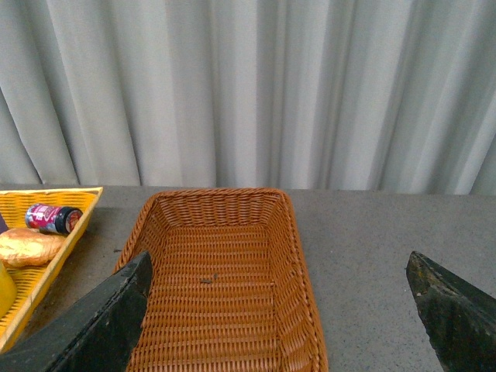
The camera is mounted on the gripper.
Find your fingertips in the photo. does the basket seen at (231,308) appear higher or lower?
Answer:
In the photo, the basket seen at (231,308) appears lower than the fingertips.
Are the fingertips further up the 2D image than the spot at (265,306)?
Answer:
Yes.
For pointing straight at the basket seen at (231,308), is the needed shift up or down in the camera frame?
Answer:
I'd say down.
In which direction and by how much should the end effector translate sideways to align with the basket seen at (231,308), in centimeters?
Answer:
For the basket seen at (231,308): 3.1 centimeters to the left.
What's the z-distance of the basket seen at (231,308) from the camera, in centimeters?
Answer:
I'd say 40.4 centimeters.
